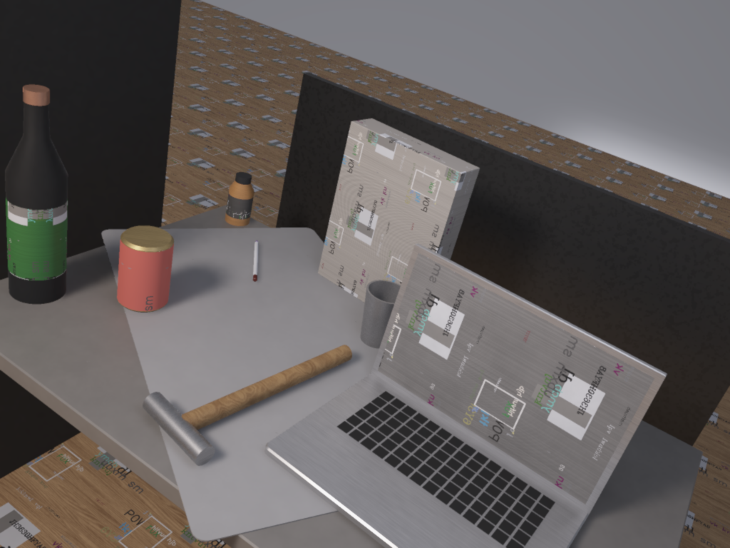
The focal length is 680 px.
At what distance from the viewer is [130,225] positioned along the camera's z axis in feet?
4.744

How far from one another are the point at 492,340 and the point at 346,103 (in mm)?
717

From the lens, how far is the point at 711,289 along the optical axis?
3.732 ft

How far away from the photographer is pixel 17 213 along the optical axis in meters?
0.899

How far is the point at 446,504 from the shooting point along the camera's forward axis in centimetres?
79.6

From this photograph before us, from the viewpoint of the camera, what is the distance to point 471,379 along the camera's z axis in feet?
2.929

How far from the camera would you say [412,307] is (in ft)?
3.028

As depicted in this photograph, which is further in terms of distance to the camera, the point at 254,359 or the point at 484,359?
the point at 254,359

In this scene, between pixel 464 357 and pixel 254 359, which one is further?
pixel 254 359

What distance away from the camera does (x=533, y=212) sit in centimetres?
125.9

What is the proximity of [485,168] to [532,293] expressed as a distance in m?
0.257

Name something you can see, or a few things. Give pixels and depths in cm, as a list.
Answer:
- bottle (239,200): 128.9 cm

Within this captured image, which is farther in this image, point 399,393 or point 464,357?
point 399,393

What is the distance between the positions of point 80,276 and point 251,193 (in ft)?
1.194

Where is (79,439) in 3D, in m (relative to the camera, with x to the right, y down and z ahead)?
(-0.665, 0.386, 1.585)

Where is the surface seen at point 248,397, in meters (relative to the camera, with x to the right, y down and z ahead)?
(-0.148, 0.157, 0.865)

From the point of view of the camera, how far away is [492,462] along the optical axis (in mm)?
876

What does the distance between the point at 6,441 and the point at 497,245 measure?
1084 millimetres
